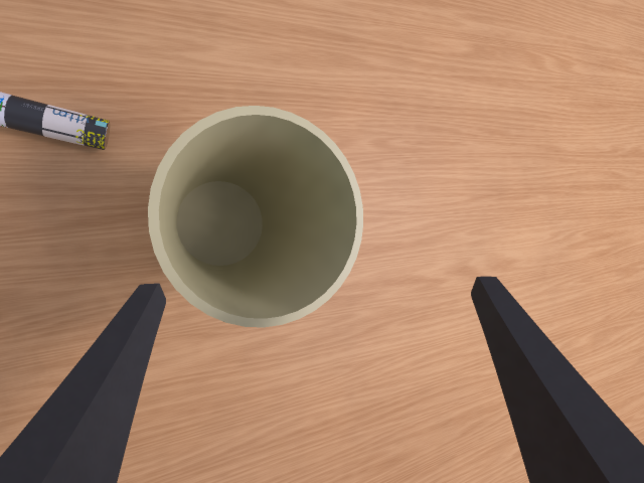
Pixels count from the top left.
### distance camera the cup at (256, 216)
roughly 0.217 meters

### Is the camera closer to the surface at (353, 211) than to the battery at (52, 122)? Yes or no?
yes

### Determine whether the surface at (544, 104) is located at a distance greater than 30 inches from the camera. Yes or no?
no

